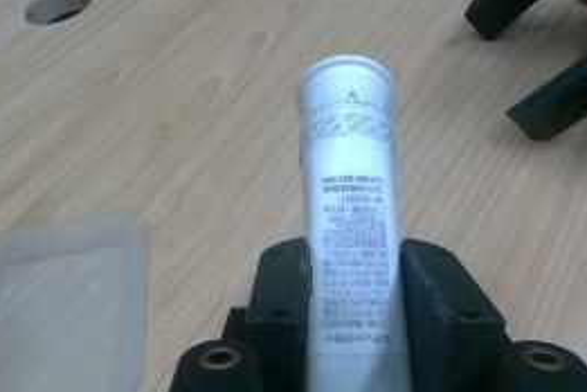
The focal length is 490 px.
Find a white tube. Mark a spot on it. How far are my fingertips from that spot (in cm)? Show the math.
Where the fingertips would meet: at (349, 298), depth: about 11.4 cm
White tube: at (349, 221), depth: about 10.3 cm
Forward = object depth - fingertip depth = 10.3 - 11.4 = -1.1 cm
Right of the fingertips: about -0.1 cm
Down from the fingertips: about -1.7 cm
Distance = sqrt(forward^2 + right^2 + down^2) = sqrt((-1.1)^2 + (-0.1)^2 + (-1.7)^2) = 2.0 cm
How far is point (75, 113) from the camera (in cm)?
27.8
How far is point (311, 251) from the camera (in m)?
0.10
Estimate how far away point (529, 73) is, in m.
0.25
